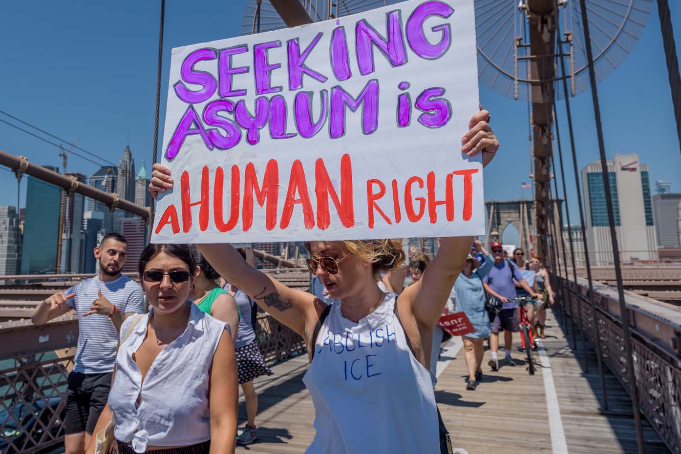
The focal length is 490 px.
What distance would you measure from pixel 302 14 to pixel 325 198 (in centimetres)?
565

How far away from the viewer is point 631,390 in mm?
3154

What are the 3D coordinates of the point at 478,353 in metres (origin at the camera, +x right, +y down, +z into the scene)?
(1.94, 1.77, 6.92)

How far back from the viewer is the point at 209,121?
205 centimetres

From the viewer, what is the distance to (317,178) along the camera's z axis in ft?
6.00

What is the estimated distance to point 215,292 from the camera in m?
3.45

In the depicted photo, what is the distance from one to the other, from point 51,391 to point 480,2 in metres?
10.5

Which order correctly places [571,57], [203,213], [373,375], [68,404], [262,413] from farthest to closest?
[571,57] > [262,413] > [68,404] > [203,213] > [373,375]

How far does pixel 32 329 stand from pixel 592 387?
21.9 feet

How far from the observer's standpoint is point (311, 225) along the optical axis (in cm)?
179

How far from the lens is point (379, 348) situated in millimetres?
1655

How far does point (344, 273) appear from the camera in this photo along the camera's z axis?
1736mm

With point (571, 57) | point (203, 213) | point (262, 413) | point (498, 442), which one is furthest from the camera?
point (571, 57)

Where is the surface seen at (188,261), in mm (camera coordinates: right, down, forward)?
(-676, 155, 2175)

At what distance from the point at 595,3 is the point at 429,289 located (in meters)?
9.30

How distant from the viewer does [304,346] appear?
33.2 ft

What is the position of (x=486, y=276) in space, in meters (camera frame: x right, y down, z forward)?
(2.31, 0.79, 7.82)

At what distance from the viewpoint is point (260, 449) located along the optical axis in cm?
455

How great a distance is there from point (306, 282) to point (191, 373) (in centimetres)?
1207

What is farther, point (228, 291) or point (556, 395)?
point (556, 395)

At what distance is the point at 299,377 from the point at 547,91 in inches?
322

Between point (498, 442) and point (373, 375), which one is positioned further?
point (498, 442)
